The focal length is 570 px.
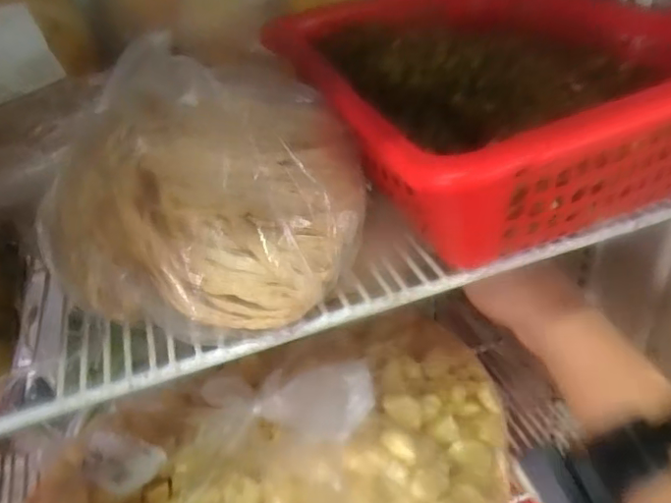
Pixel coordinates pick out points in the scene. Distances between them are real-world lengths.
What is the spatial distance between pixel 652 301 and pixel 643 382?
0.107 meters

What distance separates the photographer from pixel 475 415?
38.5cm

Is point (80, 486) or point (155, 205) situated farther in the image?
point (80, 486)

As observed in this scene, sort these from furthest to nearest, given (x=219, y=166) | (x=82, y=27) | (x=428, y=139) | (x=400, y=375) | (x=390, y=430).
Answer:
(x=82, y=27)
(x=400, y=375)
(x=390, y=430)
(x=428, y=139)
(x=219, y=166)

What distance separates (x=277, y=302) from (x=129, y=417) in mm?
204

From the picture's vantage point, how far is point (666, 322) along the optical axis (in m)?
0.380

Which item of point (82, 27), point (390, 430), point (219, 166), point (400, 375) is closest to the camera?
point (219, 166)

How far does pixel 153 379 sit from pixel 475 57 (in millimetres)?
228

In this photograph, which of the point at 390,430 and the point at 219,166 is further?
the point at 390,430

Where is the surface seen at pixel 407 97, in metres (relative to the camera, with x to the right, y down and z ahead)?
(0.037, -0.079, 0.289)

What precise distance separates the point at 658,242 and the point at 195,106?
30.3 centimetres

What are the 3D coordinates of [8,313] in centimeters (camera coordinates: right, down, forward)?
(-15.5, 3.0, 26.9)

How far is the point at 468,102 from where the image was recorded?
279 millimetres

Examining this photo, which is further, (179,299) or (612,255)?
(612,255)

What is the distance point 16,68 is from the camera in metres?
0.436

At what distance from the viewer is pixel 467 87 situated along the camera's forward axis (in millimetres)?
285

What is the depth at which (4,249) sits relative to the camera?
291 millimetres

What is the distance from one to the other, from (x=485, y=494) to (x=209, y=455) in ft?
0.567

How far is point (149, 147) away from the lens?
0.248m

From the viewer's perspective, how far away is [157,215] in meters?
0.244

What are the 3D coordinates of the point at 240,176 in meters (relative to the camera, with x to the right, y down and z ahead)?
(-0.041, -0.032, 0.243)

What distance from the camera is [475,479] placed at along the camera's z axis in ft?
1.147

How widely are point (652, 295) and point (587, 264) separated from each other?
61 mm
